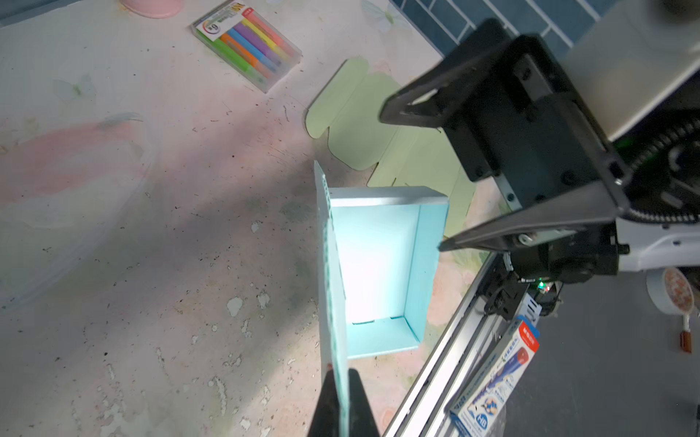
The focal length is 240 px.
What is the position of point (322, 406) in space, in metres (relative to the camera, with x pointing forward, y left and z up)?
(0.074, 0.005, -0.047)

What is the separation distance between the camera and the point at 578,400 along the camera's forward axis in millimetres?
416

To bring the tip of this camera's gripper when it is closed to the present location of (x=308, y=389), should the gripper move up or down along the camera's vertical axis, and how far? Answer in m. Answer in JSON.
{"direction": "down", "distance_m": 0.128}

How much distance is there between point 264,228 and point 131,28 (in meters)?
0.353

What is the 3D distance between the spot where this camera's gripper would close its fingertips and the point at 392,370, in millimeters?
294

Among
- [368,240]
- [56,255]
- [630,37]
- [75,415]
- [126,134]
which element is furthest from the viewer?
[126,134]

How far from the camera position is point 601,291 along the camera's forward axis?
494 mm

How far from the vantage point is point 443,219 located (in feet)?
0.636

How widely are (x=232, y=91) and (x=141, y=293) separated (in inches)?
11.90

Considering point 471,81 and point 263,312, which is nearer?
point 471,81

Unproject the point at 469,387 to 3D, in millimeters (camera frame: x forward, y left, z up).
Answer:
(361, -190, -205)

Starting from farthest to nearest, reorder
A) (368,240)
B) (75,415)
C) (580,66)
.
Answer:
(75,415) > (368,240) > (580,66)

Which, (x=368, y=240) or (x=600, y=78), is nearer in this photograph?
(x=600, y=78)

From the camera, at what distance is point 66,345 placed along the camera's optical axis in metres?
0.264

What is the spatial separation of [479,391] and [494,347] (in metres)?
0.075

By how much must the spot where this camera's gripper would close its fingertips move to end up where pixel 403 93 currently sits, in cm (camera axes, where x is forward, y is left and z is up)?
(4.5, -3.6, 12.8)

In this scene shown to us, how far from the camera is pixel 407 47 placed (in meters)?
0.525

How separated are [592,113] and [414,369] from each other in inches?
13.01

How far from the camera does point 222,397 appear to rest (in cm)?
28.9

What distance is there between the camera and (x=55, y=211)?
29.1 centimetres

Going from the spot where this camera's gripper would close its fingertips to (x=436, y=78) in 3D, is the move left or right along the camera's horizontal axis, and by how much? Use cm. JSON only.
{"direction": "right", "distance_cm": 5.6}

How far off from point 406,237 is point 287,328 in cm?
20.1

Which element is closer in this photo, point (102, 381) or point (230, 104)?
point (102, 381)

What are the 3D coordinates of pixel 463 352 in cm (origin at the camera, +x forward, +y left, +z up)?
(38.6, -19.4, -16.8)

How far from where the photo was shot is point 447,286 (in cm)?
40.6

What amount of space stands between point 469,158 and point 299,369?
0.293 metres

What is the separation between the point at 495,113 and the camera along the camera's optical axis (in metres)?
0.168
